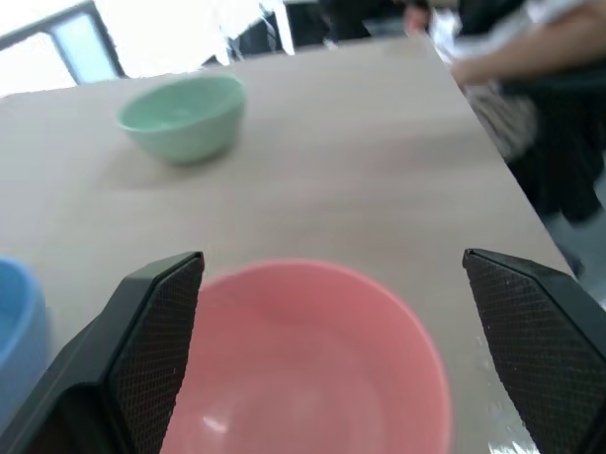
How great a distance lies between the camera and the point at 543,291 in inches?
2.83

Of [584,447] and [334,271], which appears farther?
[334,271]

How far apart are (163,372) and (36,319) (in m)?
0.189

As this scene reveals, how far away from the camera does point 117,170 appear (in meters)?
0.426

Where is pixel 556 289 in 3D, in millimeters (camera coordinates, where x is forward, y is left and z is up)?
(71, -46, -12)

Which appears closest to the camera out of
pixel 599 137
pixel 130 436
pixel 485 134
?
pixel 130 436

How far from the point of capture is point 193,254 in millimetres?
98

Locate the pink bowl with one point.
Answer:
(309, 365)

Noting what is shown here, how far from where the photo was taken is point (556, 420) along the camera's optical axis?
67mm

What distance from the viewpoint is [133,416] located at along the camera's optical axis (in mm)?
62

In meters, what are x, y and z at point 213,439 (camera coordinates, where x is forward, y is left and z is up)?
(0.190, 0.044, -0.105)

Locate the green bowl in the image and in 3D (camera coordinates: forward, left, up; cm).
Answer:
[181,113], at (45.7, 14.3, 13.4)

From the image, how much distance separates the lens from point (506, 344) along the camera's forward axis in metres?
0.084

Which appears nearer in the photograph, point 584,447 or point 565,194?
point 584,447

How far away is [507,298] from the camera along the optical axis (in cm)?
8.4

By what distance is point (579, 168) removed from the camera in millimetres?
859

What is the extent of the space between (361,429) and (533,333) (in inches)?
5.16

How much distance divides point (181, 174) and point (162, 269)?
33.2 cm

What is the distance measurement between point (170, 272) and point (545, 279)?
0.075 meters
